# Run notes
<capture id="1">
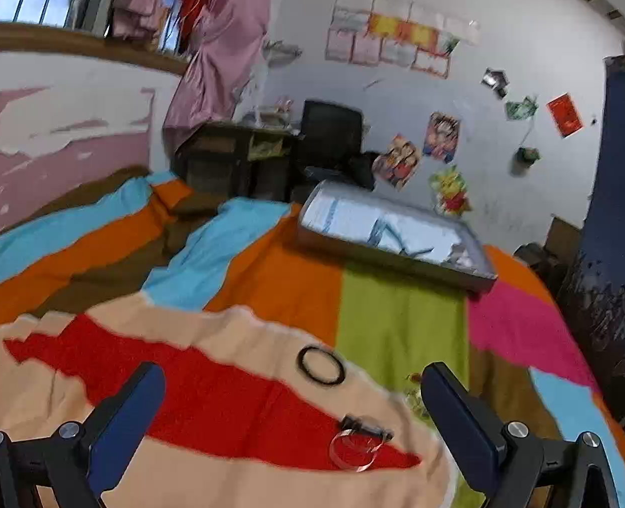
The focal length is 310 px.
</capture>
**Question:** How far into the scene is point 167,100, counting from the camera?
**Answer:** About 110.0 cm from the camera.

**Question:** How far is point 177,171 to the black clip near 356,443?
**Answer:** Around 135.2 cm.

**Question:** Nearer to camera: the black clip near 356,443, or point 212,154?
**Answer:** Closer: the black clip near 356,443

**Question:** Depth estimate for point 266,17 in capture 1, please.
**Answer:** I'd say 150.6 cm.

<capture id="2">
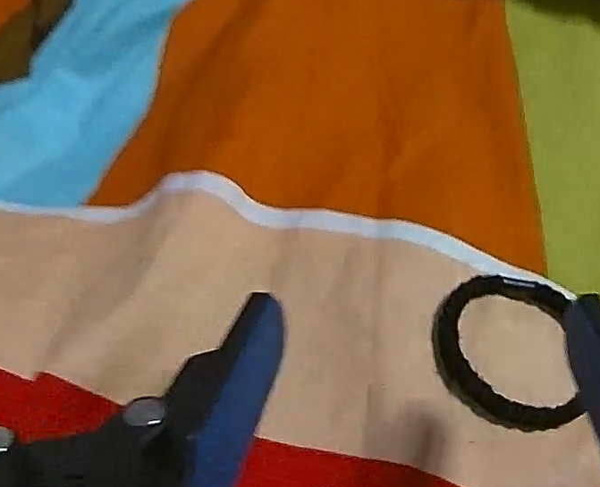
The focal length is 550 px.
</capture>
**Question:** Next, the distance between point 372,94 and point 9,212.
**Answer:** Just about 16.5 cm.

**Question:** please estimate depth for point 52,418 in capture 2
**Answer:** Roughly 14.0 cm from the viewpoint.

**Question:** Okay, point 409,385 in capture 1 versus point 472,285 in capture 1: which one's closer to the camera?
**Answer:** Point 409,385 in capture 1 is nearer.

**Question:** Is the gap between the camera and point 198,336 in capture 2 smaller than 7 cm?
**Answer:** No.

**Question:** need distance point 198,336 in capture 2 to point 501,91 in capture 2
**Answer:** Just about 15.8 cm.

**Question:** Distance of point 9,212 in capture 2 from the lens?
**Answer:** Its depth is about 21.5 cm.

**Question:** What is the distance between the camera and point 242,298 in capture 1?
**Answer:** That's 39.3 cm.

